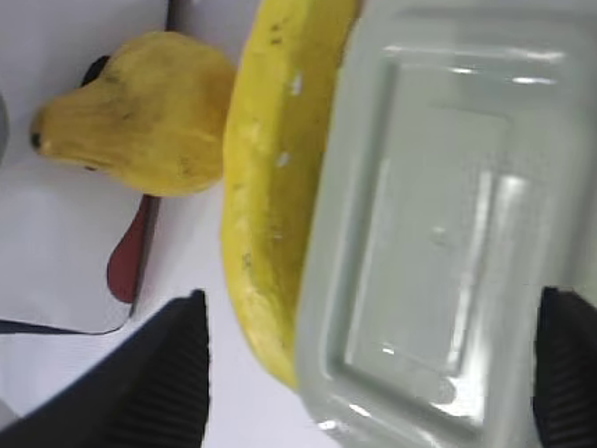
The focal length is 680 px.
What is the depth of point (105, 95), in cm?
27.9
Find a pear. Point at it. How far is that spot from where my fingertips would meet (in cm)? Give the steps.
Where the fingertips would meet: pixel (368, 336), depth ≈ 12.1 cm
Pear: pixel (141, 114), depth ≈ 28.1 cm
Ahead = object depth − fingertip depth = 28.1 − 12.1 = 16.0 cm
Right of the fingertips ≈ -9.4 cm
Down from the fingertips ≈ -5.7 cm
Total distance = √(ahead² + right² + down²) = √(16.0² + (-9.4)² + (-5.7)²) = 19.4 cm
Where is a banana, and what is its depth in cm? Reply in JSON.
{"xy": [281, 135], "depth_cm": 26.5}
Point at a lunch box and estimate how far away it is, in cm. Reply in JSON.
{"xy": [484, 231], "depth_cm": 17.3}
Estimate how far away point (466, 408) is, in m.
0.175
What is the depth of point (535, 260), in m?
0.163
